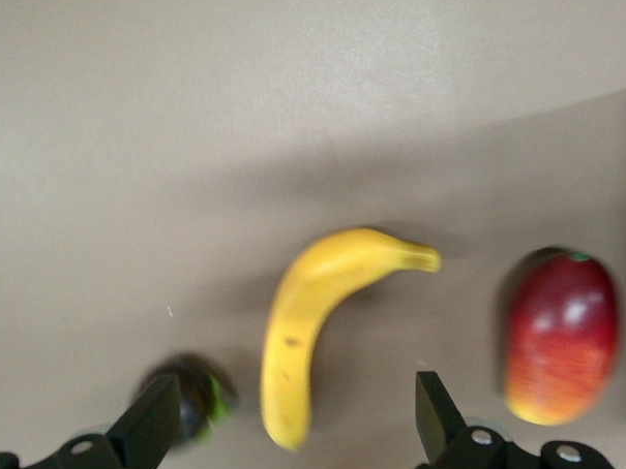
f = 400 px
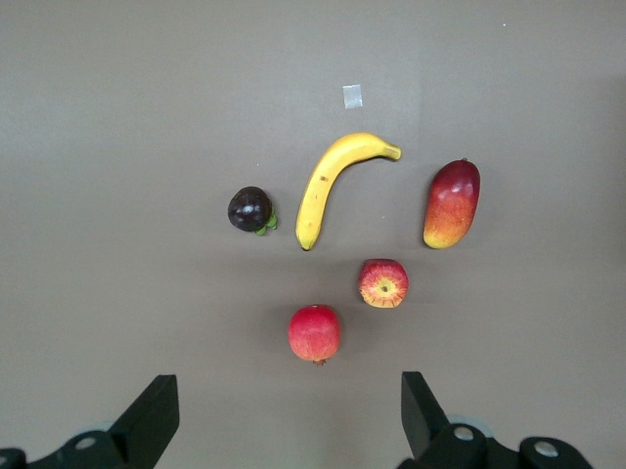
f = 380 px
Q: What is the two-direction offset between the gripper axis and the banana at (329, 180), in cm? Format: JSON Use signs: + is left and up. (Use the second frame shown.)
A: {"left_cm": -2.8, "up_cm": 11.0}
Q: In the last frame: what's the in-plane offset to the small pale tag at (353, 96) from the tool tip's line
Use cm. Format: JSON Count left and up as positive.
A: {"left_cm": -6.1, "up_cm": 22.6}
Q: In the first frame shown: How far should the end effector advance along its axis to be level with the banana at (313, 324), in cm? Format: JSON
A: {"value_cm": 9.7}
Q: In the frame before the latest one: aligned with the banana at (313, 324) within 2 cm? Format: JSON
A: {"value": true}
